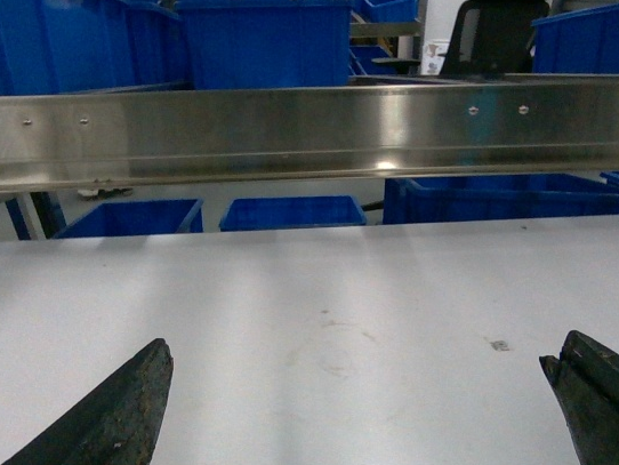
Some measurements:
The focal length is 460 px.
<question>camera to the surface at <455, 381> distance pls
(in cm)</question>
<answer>36.0 cm.</answer>
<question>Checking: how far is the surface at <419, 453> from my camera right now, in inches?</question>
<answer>11.9 in.</answer>
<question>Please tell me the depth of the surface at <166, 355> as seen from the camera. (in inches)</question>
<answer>3.9 in.</answer>
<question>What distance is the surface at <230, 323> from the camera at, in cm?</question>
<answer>43.3 cm.</answer>
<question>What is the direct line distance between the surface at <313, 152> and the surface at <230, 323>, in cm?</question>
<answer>20.2 cm.</answer>
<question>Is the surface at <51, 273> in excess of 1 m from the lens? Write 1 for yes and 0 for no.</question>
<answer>0</answer>
